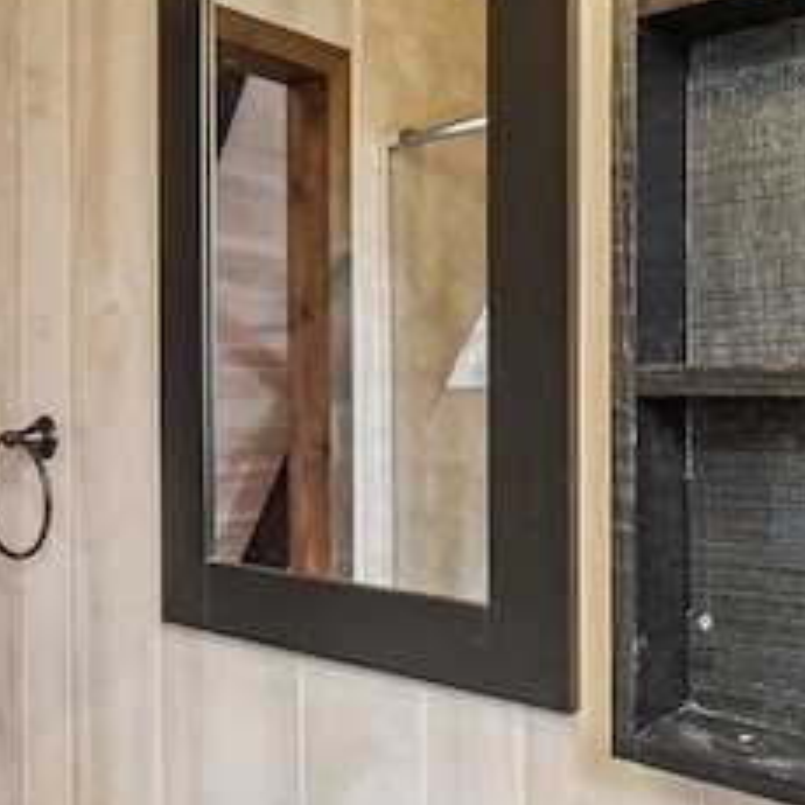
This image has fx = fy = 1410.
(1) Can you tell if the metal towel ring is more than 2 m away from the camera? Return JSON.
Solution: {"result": false}
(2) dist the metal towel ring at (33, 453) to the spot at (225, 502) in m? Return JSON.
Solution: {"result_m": 0.32}
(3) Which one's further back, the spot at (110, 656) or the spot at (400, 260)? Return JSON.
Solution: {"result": "spot at (110, 656)"}
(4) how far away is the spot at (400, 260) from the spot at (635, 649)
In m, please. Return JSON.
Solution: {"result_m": 0.40}
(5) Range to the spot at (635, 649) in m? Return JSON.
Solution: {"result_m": 0.98}
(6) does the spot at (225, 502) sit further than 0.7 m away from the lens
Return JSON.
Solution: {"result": true}
